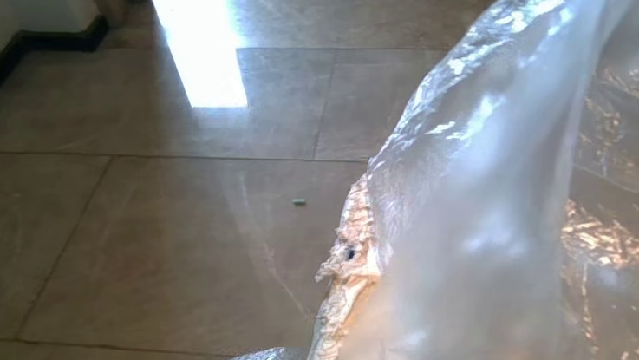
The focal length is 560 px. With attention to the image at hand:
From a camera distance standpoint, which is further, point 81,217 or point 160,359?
point 81,217

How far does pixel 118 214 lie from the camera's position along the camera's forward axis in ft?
3.444

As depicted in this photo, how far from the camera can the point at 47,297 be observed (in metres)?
0.939

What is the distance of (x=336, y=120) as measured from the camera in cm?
116.6

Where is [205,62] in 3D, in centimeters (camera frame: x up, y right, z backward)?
(27.4, -26.3, -135.9)

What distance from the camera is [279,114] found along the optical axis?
1.198 m

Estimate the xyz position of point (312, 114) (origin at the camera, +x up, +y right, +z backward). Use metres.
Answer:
(0.134, -0.012, -1.187)

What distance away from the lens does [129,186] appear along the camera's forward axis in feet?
3.603

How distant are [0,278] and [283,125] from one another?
1.890ft

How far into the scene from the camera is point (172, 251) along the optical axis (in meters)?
0.976

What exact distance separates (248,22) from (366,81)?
398 mm

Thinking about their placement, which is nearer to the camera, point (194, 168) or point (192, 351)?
point (192, 351)

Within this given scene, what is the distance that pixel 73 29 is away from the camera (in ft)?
4.658

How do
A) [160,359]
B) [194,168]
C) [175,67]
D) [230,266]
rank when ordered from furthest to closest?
[175,67]
[194,168]
[230,266]
[160,359]

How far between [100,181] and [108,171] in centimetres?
2.9

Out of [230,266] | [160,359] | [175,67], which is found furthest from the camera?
[175,67]

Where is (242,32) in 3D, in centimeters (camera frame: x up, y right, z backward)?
(36.3, -18.8, -143.6)

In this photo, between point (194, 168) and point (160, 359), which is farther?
point (194, 168)

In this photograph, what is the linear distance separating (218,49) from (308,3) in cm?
28.2

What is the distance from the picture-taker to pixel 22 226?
1.055m

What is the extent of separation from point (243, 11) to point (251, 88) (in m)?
0.331

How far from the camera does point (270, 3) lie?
4.985 feet

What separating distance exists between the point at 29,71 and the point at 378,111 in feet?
2.792
